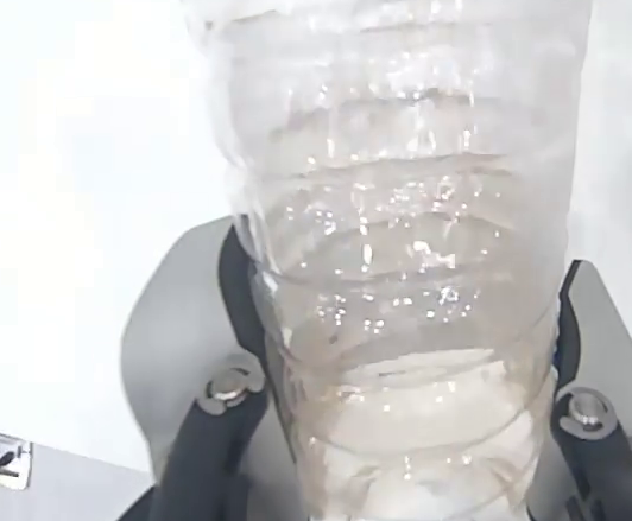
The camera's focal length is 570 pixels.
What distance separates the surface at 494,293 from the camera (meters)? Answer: approx. 0.096 m
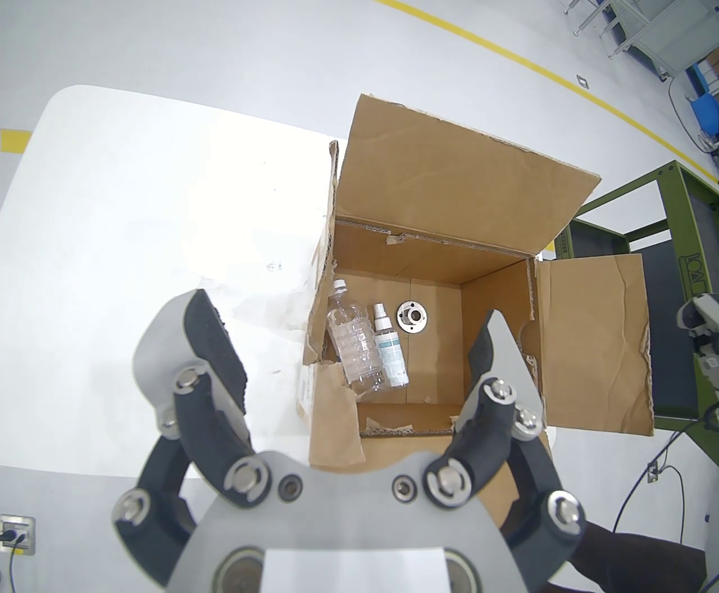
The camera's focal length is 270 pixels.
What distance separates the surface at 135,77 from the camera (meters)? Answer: approx. 1.022 m
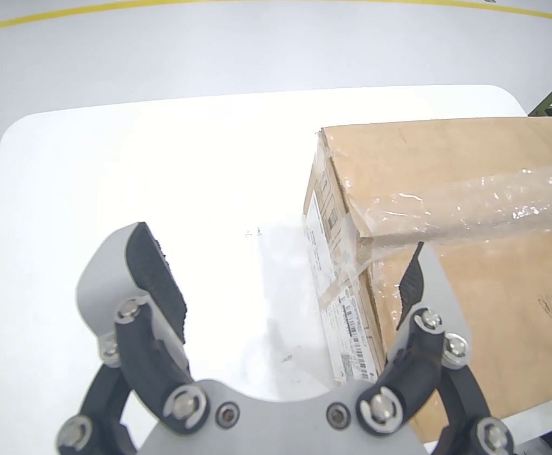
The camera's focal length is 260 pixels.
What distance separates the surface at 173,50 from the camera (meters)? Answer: approx. 1.471 m
